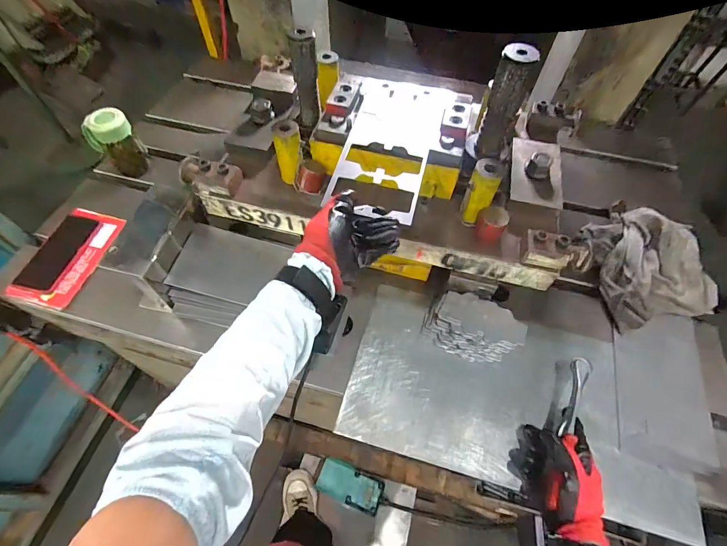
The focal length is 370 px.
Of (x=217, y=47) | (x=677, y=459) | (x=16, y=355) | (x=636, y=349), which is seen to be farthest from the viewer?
(x=217, y=47)

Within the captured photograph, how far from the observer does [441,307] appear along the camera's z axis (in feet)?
1.947

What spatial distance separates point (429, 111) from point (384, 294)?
1.016 ft

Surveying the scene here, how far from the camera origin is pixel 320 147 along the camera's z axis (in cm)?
59.0

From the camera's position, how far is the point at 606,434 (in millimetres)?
550

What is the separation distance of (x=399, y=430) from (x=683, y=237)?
24.41 inches

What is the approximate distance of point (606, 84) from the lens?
863mm

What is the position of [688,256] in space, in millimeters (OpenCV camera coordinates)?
(585, -30, 660)

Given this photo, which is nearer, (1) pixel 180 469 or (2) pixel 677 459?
(1) pixel 180 469

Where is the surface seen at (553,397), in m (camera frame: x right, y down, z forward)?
(0.293, 0.192, 0.565)

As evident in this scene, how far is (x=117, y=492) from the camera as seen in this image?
8.95 inches

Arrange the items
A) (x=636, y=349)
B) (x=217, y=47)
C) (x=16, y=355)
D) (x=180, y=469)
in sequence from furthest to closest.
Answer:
(x=217, y=47) → (x=16, y=355) → (x=636, y=349) → (x=180, y=469)

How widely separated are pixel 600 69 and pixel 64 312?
1.212 metres

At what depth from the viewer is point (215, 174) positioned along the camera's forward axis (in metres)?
0.574

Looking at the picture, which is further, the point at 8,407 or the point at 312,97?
the point at 8,407

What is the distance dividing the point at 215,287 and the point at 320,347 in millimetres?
298

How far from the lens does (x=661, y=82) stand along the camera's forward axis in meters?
1.690

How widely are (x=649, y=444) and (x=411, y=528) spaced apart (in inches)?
34.41

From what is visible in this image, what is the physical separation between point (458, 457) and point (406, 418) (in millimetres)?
87

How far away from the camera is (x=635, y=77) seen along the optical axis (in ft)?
2.730

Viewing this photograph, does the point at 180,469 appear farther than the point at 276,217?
No

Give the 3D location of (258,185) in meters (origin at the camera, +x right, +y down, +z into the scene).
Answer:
(-0.174, -0.145, 0.609)

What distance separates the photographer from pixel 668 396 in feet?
1.847
